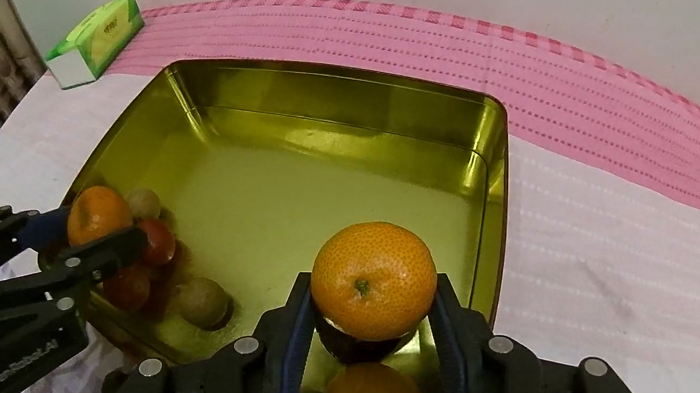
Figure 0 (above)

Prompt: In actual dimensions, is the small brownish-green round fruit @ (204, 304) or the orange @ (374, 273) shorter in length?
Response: the small brownish-green round fruit

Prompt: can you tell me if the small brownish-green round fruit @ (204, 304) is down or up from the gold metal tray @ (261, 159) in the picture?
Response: down

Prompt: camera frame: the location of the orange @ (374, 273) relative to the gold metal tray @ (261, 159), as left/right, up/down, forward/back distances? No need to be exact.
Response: right: 3 inches, down: 2 inches, back: 4 inches

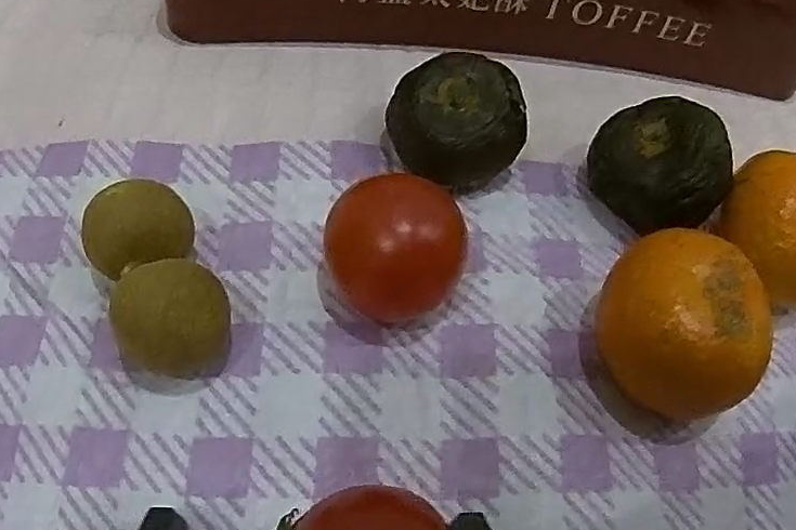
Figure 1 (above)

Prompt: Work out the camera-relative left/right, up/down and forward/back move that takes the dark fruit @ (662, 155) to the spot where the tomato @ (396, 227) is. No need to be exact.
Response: left: 3 inches, down: 1 inch, back: 1 inch

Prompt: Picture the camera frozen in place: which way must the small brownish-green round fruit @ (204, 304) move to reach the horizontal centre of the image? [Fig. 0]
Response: right

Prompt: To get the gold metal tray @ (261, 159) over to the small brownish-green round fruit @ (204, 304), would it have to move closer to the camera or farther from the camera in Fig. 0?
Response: closer

